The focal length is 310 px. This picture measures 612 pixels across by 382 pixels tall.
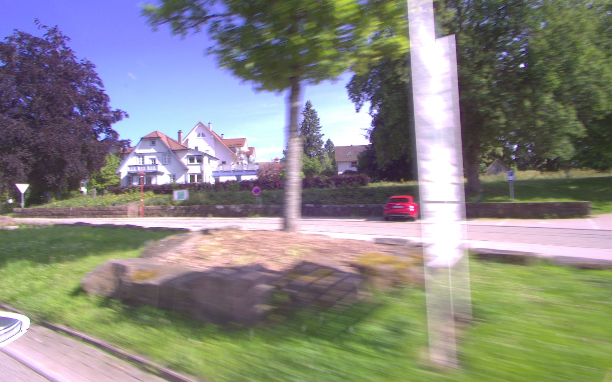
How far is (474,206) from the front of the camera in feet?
65.9

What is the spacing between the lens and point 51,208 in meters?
25.7

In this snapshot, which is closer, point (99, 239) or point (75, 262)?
point (75, 262)

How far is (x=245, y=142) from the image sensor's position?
66.6 metres

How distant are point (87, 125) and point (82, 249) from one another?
95.4ft

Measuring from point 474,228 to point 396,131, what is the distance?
37.6 ft

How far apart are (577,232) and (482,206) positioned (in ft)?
25.2

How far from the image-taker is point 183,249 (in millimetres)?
5128

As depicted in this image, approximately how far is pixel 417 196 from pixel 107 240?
853 inches

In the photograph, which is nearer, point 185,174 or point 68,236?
point 68,236

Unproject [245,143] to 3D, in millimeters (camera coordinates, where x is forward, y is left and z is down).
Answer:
(66806, 12881, -10917)

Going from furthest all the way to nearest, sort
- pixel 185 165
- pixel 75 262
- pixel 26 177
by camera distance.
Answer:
pixel 185 165
pixel 26 177
pixel 75 262

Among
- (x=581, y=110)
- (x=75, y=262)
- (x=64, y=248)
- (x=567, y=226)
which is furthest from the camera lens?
(x=581, y=110)

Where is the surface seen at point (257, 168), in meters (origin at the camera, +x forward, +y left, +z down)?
(46.62, 7.28, -4.07)

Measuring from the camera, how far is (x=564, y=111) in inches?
662

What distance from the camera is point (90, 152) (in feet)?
100.0

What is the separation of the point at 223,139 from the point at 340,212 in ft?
158

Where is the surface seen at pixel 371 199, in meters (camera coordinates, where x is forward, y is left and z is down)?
(24.54, -5.10, 0.19)

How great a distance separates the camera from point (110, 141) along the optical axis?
34432 millimetres

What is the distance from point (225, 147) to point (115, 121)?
30252mm

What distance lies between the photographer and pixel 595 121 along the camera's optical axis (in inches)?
851

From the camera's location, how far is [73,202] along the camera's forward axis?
2631 cm

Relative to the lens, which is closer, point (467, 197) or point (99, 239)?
point (99, 239)
